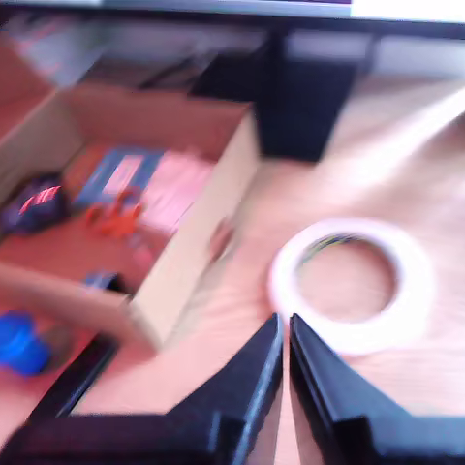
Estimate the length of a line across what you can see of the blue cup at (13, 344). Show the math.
True size ≈ 3.5 cm
Edge pixels: (7, 365), (24, 313)
Apparent size = √((24 − 7)² + (365 − 313)²) = 55 px
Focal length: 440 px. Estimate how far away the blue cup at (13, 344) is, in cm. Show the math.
Depth = focal length × true size / apparent size = 440 × 3.5 / 55 = 28.0 cm
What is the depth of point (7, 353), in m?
0.285
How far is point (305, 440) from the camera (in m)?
0.099
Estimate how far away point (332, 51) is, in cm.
50.8
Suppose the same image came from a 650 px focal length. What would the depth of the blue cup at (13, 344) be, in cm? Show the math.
Depth = focal length × true size / apparent size = 650 × 3.5 / 55 = 41.4 cm
